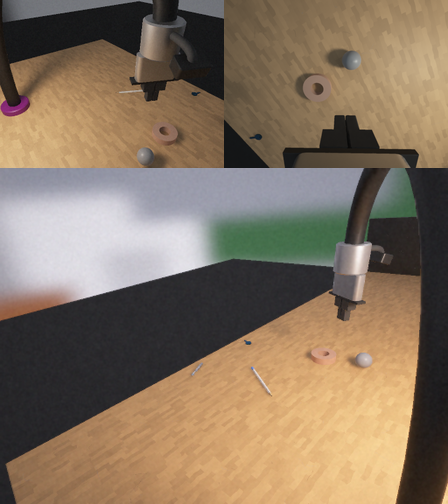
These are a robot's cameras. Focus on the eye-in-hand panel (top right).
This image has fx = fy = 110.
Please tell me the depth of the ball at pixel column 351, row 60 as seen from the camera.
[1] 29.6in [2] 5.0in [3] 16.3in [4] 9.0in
4
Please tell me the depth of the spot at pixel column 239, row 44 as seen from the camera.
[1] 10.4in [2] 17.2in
1
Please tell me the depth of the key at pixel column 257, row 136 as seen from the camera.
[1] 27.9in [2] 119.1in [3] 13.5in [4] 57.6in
3
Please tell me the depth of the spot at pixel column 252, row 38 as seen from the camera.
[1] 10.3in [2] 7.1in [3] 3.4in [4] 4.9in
1
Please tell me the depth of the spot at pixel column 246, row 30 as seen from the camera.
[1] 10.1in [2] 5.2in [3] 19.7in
1
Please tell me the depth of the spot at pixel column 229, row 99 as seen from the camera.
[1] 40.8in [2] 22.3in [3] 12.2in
3
